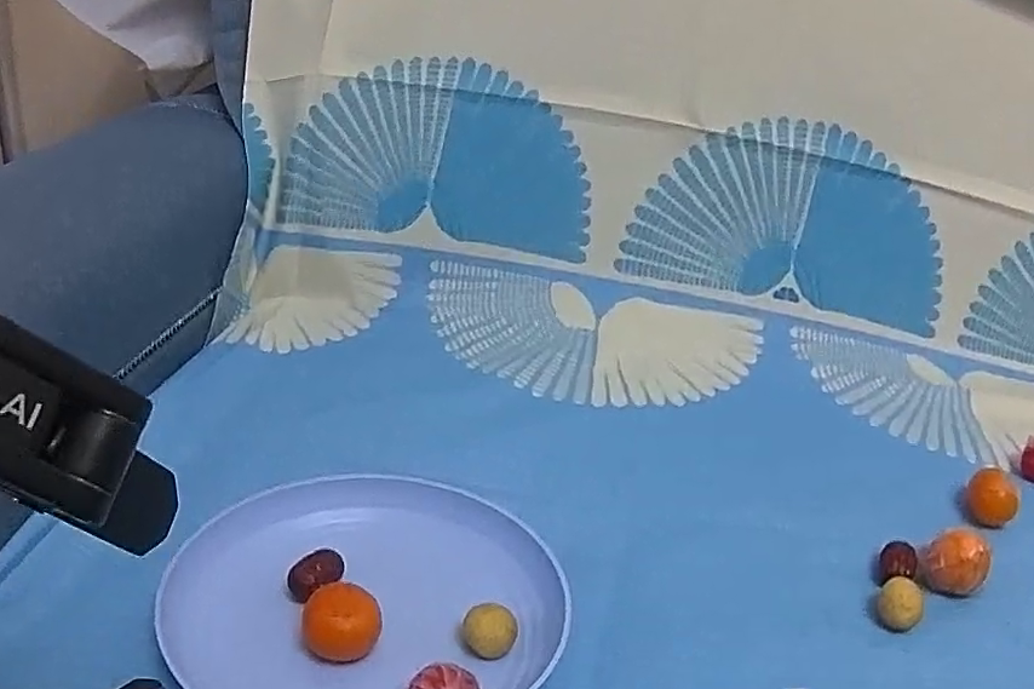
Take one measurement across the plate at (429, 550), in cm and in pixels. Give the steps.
Actual size ≈ 19.8 cm
Opposite edges: (155, 620), (569, 620)
Size in the image = 569 - 155 = 414 px
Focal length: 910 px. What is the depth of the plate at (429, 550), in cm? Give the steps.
Distance = focal length * actual size / size in the image = 910 * 19.8 / 414 = 43.5 cm
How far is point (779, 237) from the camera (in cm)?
69.4
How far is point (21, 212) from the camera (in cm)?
53.4
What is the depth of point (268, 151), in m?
0.73
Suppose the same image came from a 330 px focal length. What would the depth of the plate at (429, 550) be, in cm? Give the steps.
Distance = focal length * actual size / size in the image = 330 * 19.8 / 414 = 15.8 cm
